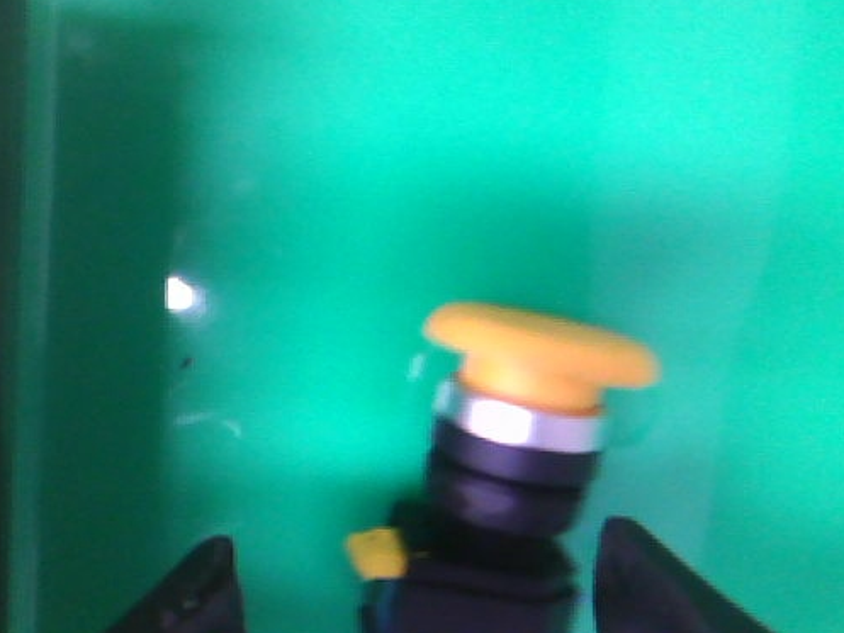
Q1. Determine if the end effector, advanced 7.9 centimeters along its pointing direction, would still be short of the green belt near (x=386, y=182). Return JSON.
A1. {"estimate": false}

Q2. Tell me the gap between the fingertips and the button near (x=500, y=538). Measure in cm. Return JSON.
A2. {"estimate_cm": 1.3}

Q3. how far should the hand go to the side and up or down to be in front of the green belt near (x=386, y=182)
Measure in cm. Return JSON. Count right and up as positive.
A3. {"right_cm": -0.6, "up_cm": 5.2}

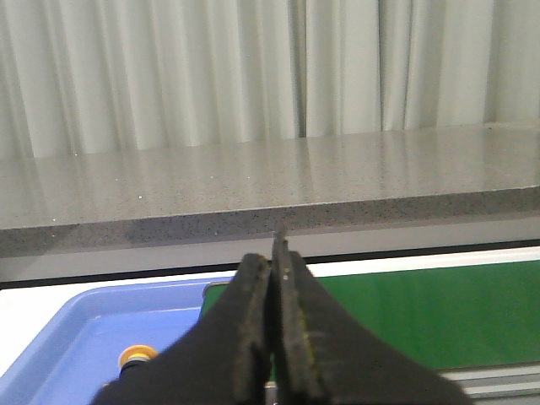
Q4. Determine if the end effector, advanced 50 centimeters along its pointing direction, would still be short of the blue plastic tray near (x=76, y=337). Return JSON.
A4. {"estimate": false}

Q5. Tell me the gap between the fingertips and the button near (x=137, y=356). Measure in cm. Return JSON.
A5. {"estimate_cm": 32.1}

Q6. how far should the hand go to the side and up or down to be in front of the blue plastic tray near (x=76, y=337)
Measure in cm. Return JSON. Positive means right and up.
A6. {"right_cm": -21.6, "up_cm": -25.6}

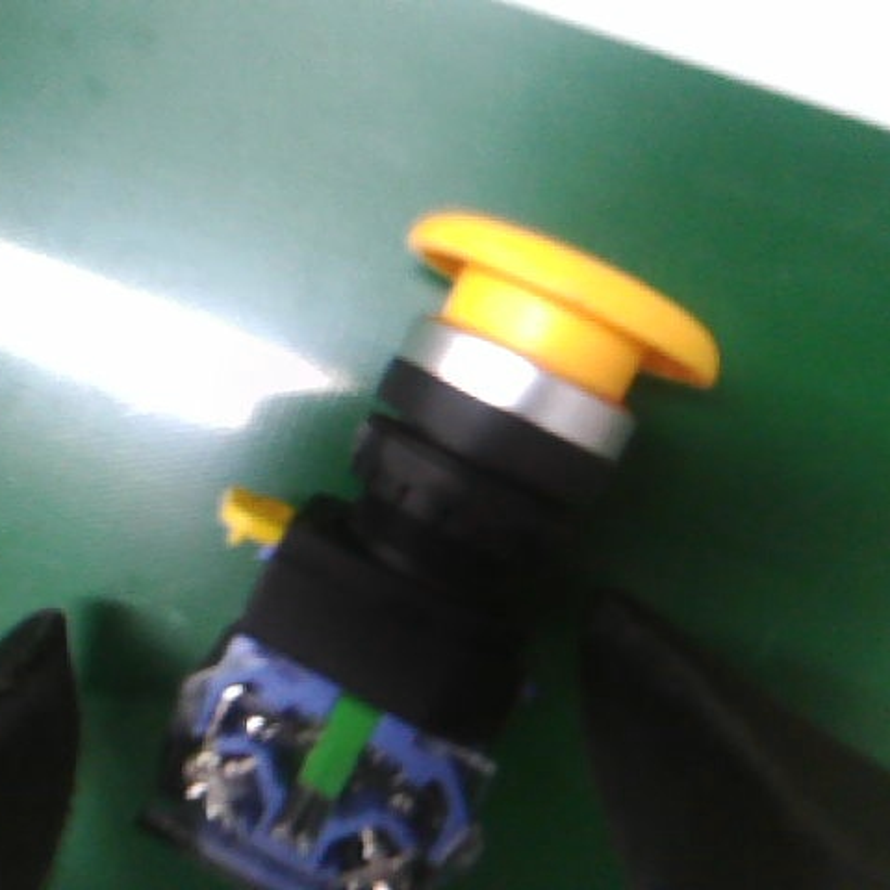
Q7. Tell me the gap between the fingertips and the button near (x=479, y=536). Measure in cm. Return JSON.
A7. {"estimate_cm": 3.4}

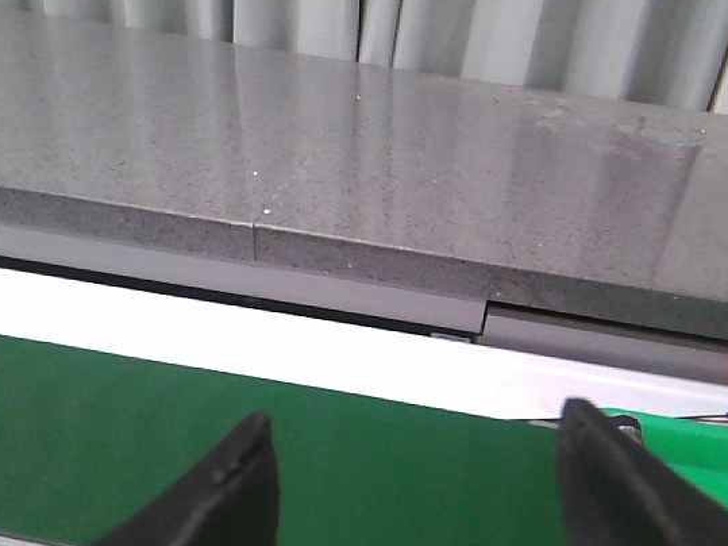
Q8. Tell me the gap between the fingertips and the green belt near (x=388, y=479). Measure in cm. Return JSON.
A8. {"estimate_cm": 29.4}

